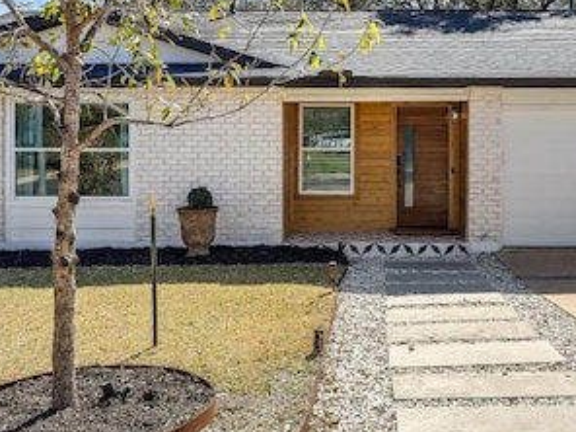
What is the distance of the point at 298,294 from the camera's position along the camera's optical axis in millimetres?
8577

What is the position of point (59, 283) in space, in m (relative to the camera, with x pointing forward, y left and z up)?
(4.79, 1.31, -0.38)

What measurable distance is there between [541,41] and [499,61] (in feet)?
5.33

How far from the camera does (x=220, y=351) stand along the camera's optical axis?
6418mm

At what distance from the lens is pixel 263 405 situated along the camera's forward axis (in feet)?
16.7

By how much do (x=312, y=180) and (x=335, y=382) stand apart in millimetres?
7798

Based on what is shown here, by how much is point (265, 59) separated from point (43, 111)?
3.27m

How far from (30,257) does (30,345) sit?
4816 mm

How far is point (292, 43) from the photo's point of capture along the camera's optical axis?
4398 millimetres

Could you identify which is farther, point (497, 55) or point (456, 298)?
point (497, 55)

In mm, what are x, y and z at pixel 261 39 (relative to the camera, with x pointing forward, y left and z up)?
(13280, 437, 2989)

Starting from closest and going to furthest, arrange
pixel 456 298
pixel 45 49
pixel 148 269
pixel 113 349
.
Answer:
1. pixel 45 49
2. pixel 113 349
3. pixel 456 298
4. pixel 148 269

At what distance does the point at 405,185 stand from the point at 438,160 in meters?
0.71

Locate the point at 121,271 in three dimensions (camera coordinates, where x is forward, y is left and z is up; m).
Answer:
(10.42, 2.09, -0.68)

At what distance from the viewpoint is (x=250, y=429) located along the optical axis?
4.70 m

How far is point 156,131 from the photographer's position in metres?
11.7

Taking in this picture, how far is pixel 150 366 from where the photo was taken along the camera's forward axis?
573 centimetres

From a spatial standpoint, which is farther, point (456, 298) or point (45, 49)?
point (456, 298)

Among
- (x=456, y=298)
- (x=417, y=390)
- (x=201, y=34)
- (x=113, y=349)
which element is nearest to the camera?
(x=417, y=390)

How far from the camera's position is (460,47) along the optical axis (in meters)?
12.4

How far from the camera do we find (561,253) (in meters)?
10.9

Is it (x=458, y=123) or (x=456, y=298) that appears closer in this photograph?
(x=456, y=298)

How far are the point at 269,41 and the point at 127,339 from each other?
7413 millimetres
